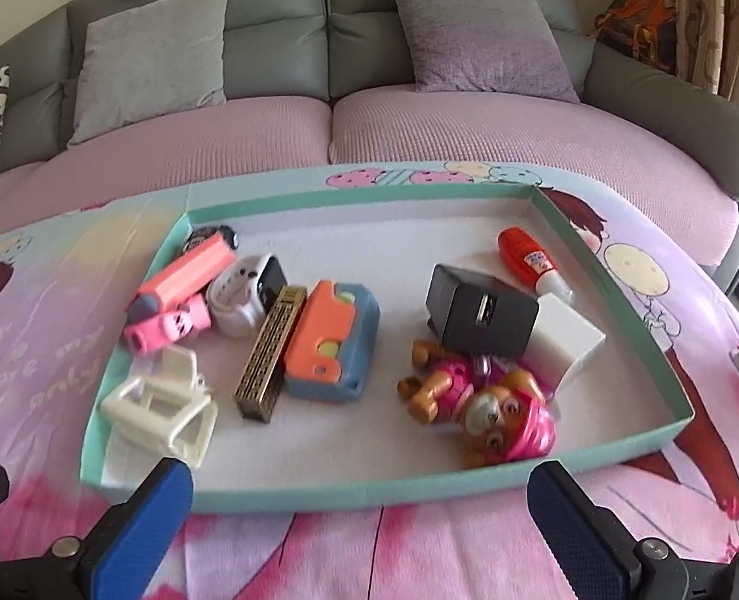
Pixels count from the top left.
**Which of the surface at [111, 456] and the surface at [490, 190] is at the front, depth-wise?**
the surface at [111, 456]

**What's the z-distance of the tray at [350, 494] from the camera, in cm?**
13.8 cm

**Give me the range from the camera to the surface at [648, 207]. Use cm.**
52.3 cm

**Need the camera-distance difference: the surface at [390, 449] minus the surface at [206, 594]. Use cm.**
5.5 cm

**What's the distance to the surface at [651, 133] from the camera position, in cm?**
67.0 cm

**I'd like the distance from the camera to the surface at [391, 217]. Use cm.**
31.8 cm

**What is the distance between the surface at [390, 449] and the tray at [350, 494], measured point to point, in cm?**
4.0 cm

